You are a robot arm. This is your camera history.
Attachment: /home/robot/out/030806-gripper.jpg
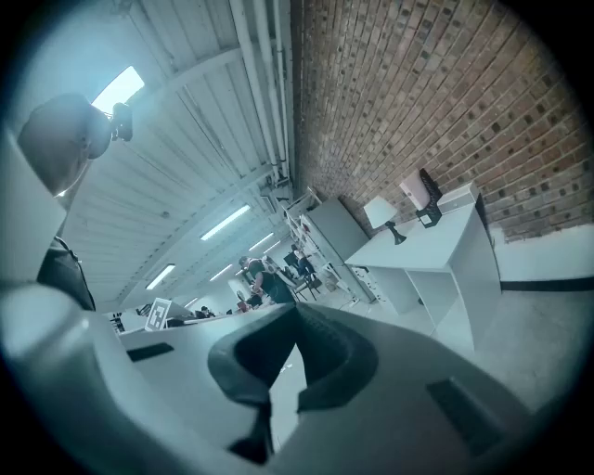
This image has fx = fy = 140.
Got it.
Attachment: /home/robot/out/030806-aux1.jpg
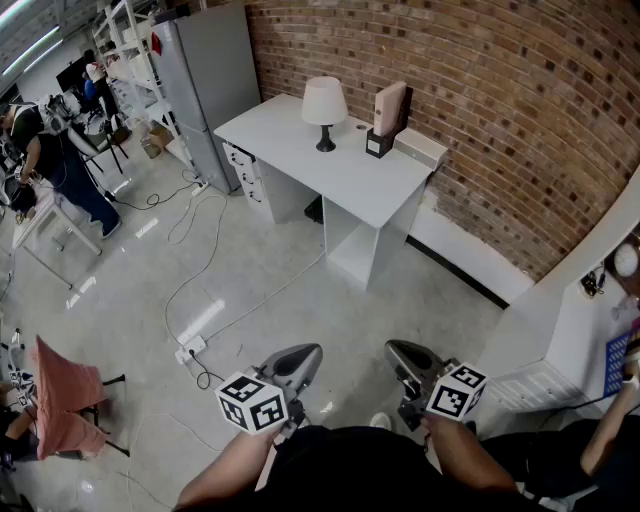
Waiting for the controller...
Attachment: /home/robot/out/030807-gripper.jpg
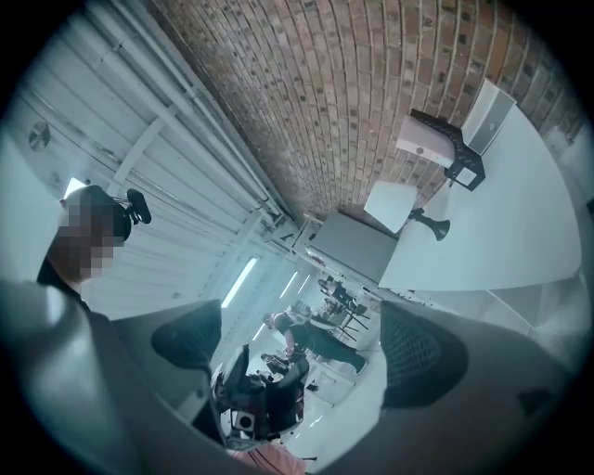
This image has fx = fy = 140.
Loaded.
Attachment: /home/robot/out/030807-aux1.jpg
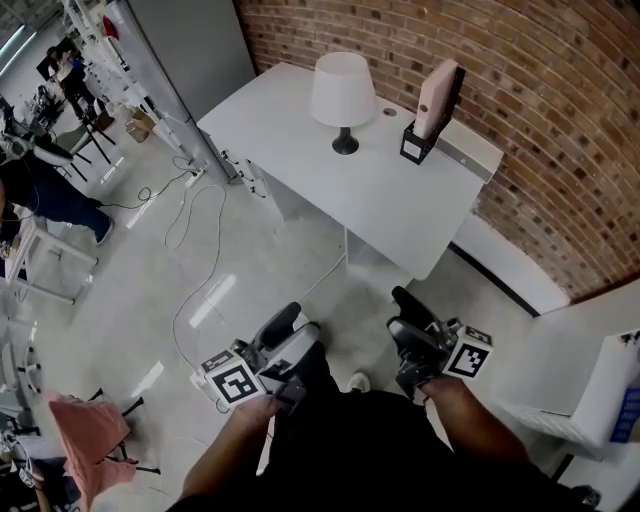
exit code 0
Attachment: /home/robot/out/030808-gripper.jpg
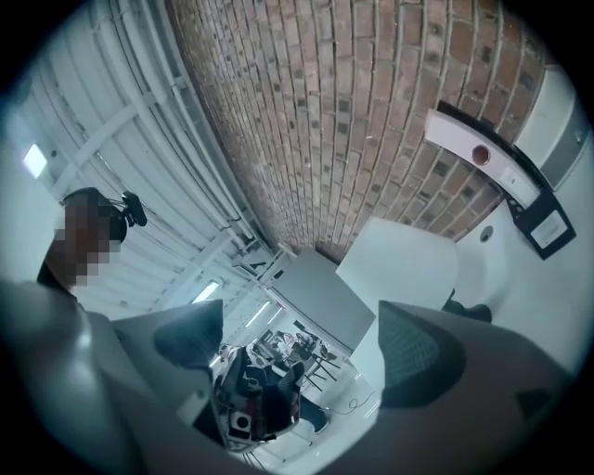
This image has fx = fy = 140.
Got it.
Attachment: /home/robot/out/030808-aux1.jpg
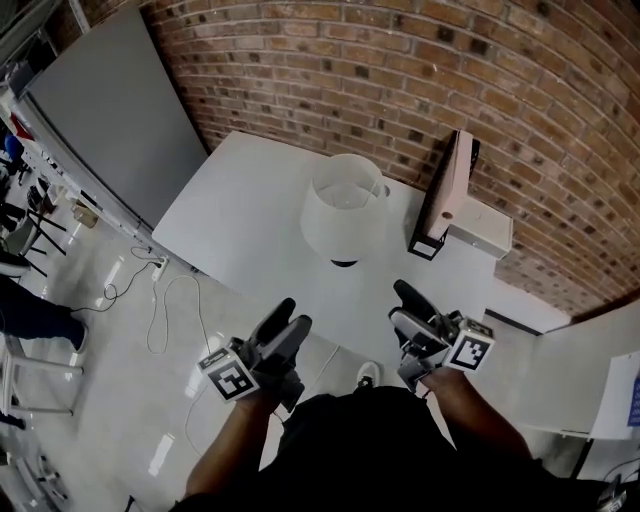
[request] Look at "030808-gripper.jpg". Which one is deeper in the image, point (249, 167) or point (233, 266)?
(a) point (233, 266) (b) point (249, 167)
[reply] (a)
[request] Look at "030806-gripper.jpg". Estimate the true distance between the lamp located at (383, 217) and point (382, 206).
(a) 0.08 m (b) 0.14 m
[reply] (a)
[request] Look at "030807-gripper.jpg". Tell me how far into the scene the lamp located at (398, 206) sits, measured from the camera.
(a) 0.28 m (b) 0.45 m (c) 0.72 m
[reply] (b)
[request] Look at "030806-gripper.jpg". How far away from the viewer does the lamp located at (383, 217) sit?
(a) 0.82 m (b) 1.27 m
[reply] (a)
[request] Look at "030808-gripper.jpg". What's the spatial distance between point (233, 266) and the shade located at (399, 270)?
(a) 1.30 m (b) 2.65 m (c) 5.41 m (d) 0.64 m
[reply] (b)
